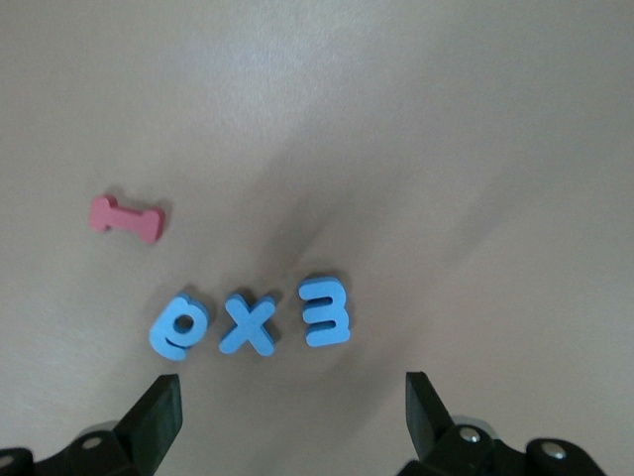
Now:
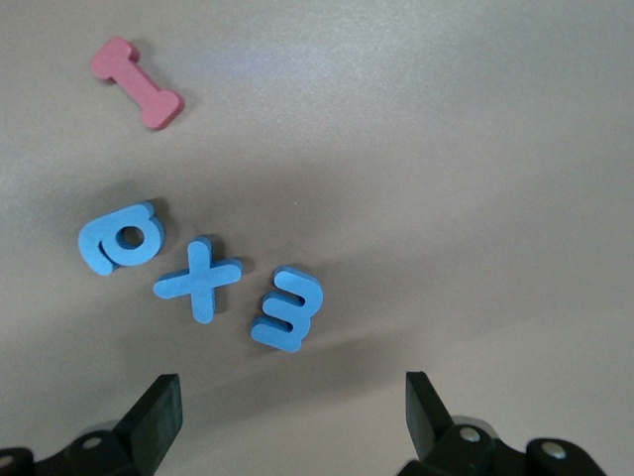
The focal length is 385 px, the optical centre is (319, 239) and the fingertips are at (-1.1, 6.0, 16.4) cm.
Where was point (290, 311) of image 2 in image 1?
[326, 311]
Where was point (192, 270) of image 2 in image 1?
[238, 322]
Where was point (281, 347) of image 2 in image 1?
[336, 341]
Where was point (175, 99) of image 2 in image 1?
[155, 213]
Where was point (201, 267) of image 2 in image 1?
[243, 316]
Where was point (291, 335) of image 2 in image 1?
[338, 329]
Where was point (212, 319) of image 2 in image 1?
[274, 348]
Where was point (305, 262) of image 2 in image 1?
[316, 270]
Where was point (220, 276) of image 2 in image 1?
[260, 315]
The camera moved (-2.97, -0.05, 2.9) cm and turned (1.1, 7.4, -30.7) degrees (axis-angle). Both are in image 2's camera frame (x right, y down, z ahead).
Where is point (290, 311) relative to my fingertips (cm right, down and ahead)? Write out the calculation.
Same point in image 1: (326, 311)
Lens distortion: small
Without the rotation = (326, 311) rotated by (-1.1, -7.4, 30.7) degrees = (238, 299)
Shift in x = 238 − 290 = -52 px
Pixels from centre = 238 − 319 = -81 px
Depth = (focal length × move right − pixels from centre × move ahead) ÷ shift = (385 × (-2.97) − (-81) × 2.9) ÷ (-52) = (-1143.45 − (-234.9)) ÷ (-52) = -908.55 ÷ (-52) = 17.5 cm
Right of the camera = (x − centre x) × depth ÷ focal length = (290 − 319) × 17.5 ÷ 385 = -1.3 cm
Down from the camera = (y − centre y) × depth ÷ focal length = (311 − 239) × 17.5 ÷ 385 = 3.3 cm
From the fingertips = (right, down, depth) − fingertips = (-1.3, 3.3, 17.5) − (-1.1, 6.0, 16.4) = (-0.2, -2.7, 1.1) cm
Is that point where the fingertips would close? no
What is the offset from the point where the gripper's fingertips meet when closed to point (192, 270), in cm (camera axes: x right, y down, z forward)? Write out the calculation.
Same point in image 1: (238, 322)
Lens distortion: small
Without the rotation = (238, 322) rotated by (-1.1, -7.4, 30.7) degrees = (151, 264)
Shift in x = 151 − 192 = -41 px
Pixels from centre = 151 − 319 = -168 px
Depth = (focal length × move right − pixels from centre × move ahead) ÷ shift = (385 × (-2.97) − (-168) × 2.9) ÷ (-41) = (-1143.45 − (-487.2)) ÷ (-41) = -656.25 ÷ (-41) = 16.0 cm
Right of the camera = (x − centre x) × depth ÷ focal length = (192 − 319) × 16.0 ÷ 385 = -5.3 cm
Down from the camera = (y − centre y) × depth ÷ focal length = (270 − 239) × 16.0 ÷ 385 = 1.3 cm
From the fingertips = (right, down, depth) − fingertips = (-5.3, 1.3, 16.0) − (-1.1, 6.0, 16.4) = (-4.2, -4.7, -0.4) cm
Is that point where the fingertips would close? no
